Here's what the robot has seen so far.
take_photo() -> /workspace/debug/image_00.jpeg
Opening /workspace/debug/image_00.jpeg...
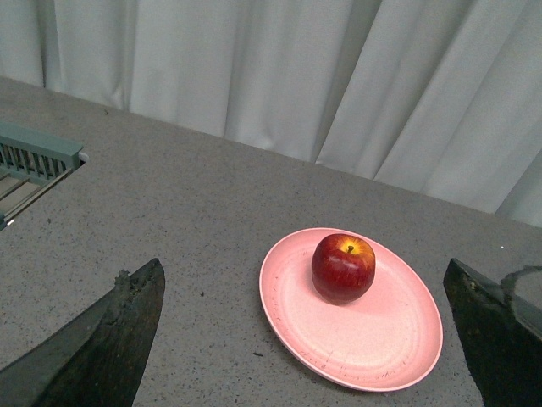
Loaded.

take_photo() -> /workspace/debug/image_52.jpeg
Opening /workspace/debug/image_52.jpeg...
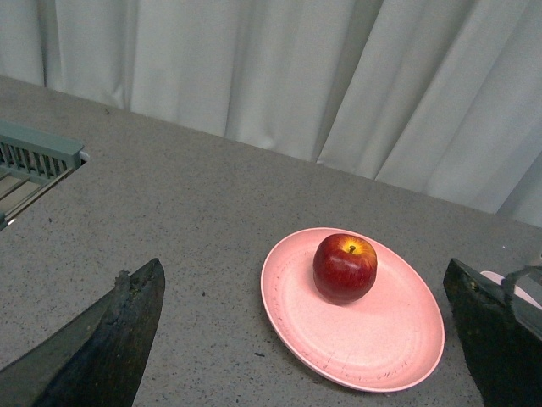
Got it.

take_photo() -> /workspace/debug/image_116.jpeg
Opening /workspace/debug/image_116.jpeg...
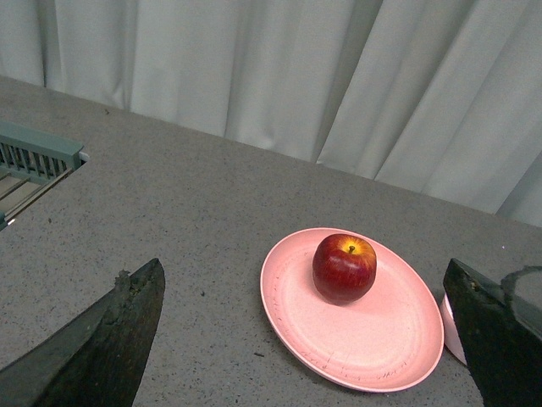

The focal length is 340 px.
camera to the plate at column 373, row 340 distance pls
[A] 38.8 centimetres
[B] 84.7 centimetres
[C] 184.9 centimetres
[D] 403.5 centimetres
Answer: A
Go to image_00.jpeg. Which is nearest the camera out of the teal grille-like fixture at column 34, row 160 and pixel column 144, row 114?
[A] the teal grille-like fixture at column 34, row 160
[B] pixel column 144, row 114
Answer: A
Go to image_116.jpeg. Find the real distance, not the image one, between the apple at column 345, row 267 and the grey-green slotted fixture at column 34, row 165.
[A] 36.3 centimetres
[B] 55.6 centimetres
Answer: B
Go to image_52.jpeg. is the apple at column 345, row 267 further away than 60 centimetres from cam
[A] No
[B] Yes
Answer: A
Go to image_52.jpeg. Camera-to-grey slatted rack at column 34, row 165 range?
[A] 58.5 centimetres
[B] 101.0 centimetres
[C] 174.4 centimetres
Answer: A
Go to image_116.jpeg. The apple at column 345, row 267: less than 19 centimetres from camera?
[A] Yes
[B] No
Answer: B
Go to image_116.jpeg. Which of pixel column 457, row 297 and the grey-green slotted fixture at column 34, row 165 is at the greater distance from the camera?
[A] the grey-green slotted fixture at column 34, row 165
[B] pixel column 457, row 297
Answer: A
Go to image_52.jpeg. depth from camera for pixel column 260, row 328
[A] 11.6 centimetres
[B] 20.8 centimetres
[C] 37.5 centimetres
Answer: C
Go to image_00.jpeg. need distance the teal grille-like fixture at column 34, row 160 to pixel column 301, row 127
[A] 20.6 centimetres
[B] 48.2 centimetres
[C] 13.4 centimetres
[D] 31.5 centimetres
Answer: B
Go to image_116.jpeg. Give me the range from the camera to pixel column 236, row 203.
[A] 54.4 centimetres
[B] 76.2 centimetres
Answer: A
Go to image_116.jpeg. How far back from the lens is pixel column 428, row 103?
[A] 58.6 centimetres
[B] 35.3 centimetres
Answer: A
